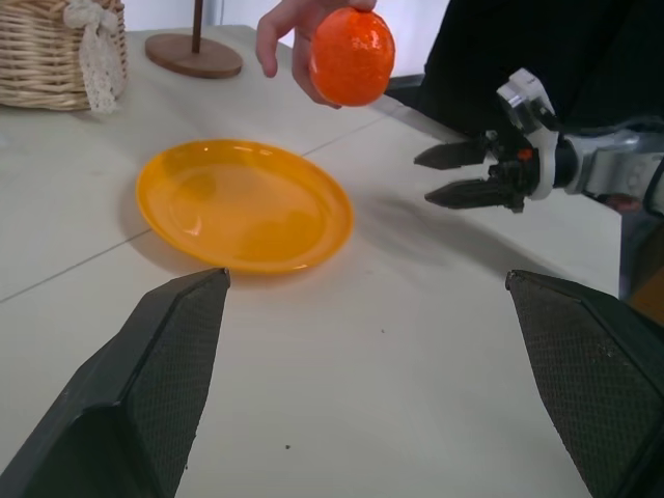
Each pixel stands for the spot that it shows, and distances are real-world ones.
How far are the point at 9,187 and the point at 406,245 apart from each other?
34.5cm

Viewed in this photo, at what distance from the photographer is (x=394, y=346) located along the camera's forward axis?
1.009ft

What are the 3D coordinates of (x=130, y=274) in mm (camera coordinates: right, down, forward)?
(-146, 17, 293)

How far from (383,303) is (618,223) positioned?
1.533 ft

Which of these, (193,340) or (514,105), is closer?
(193,340)

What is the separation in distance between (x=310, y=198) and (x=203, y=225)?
11.7cm

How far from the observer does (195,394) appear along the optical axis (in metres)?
0.079

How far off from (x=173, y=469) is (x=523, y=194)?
0.372 meters

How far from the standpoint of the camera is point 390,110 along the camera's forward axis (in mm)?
685

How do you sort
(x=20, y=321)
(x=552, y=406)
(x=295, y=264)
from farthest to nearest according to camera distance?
(x=295, y=264), (x=20, y=321), (x=552, y=406)

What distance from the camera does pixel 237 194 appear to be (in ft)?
1.275

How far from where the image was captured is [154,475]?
62mm

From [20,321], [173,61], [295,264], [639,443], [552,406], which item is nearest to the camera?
[639,443]

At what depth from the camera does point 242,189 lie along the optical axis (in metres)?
0.398

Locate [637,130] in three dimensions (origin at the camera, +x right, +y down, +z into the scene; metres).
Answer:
(0.287, -0.114, 0.382)

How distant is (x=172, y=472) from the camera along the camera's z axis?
6.9cm

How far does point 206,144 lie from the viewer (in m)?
0.410

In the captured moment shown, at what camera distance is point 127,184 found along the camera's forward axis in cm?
36.1

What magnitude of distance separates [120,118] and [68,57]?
2.73 inches

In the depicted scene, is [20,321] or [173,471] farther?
[20,321]

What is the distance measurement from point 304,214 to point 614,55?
18.77 inches

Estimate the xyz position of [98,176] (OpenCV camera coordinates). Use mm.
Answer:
(-208, -65, 359)

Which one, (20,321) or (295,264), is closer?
(20,321)
